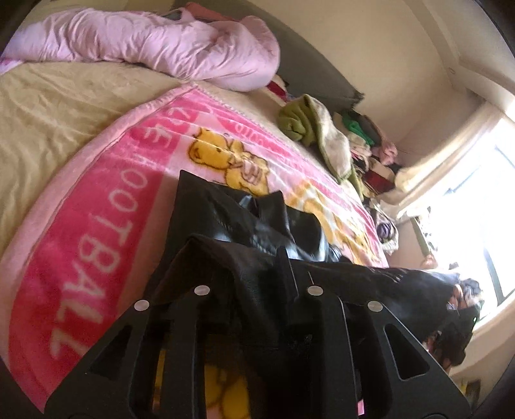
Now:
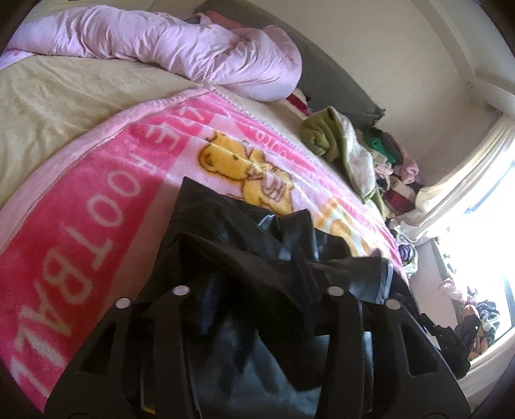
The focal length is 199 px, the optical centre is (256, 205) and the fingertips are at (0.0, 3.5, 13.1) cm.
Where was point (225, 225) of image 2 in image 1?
[214, 204]
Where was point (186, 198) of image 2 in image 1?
[184, 186]
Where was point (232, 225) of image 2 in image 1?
[219, 204]
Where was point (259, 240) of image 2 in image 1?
[239, 215]
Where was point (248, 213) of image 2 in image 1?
[231, 195]
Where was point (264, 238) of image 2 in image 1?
[244, 214]
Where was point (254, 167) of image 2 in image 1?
[234, 157]
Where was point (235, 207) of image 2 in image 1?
[221, 191]
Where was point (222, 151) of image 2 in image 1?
[207, 145]
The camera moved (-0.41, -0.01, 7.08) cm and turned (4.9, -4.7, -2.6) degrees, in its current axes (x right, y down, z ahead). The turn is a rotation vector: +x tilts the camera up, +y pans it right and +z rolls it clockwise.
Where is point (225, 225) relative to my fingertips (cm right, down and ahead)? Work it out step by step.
Same point in image 1: (214, 204)
Lens distortion: small
With the camera's turn undone = (214, 204) rotated by (-4.9, 4.7, 2.6) degrees = (230, 219)
Shift in y = 219 - 225 = -6 px, too small to triangulate
Estimated depth ~ 17.7 cm
Right of the camera = (x - centre x) * depth / focal length = (225 - 256) * 17.7 / 199 = -2.8 cm
Down from the camera = (y - centre y) * depth / focal length = (225 - 205) * 17.7 / 199 = 1.8 cm
Offset = (right, down, depth) - fingertips = (-2.8, 1.8, 17.7) - (0.0, 3.5, 13.1) = (-2.8, -1.7, 4.6) cm
Between the fingers? no
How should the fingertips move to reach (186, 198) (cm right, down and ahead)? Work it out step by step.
Same point in image 1: (184, 186)
Lens distortion: too large to triangulate
Estimated depth ~ 18.3 cm
Right of the camera ~ -6.7 cm
Down from the camera ~ -0.7 cm
Offset = (right, down, depth) - fingertips = (-6.7, -0.7, 18.3) - (0.0, 3.5, 13.1) = (-6.7, -4.2, 5.2) cm
Between the fingers? no
